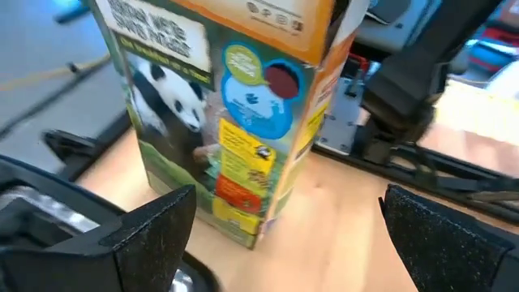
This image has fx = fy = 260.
For alignment with the box at pixel 229,64, the direction of travel is left.
For the fingertips to be even with the box at pixel 229,64, the arm must advance 4.1 cm.
In the gripper's frame, the box at pixel 229,64 sits relative to its pointing line, up or down, at 5.0 cm up.
